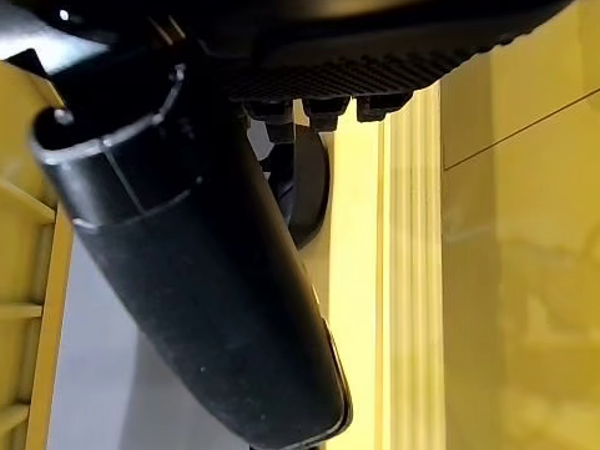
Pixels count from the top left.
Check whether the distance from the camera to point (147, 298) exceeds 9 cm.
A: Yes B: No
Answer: B
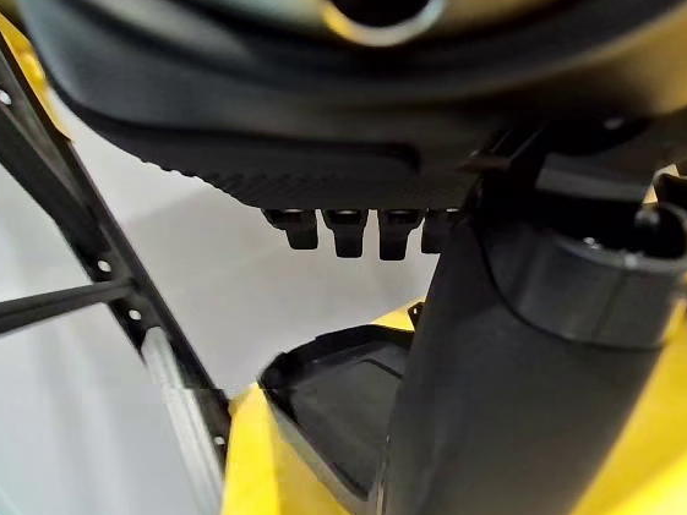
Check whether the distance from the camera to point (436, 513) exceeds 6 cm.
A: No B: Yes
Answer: B
